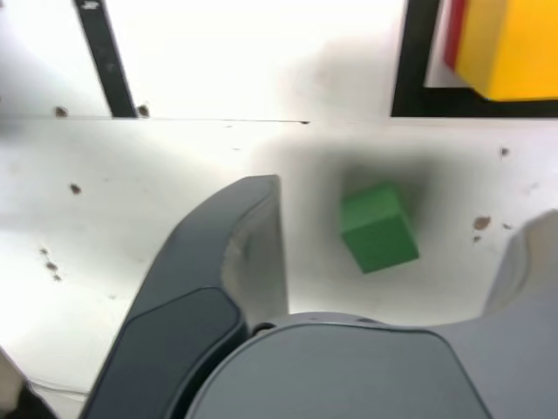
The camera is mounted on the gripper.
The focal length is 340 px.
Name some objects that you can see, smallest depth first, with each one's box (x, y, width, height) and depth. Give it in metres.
- yellow block: [456, 0, 102, 100], 0.115 m
- red block: [445, 0, 23, 70], 0.174 m
- green cube: [341, 183, 78, 90], 0.211 m

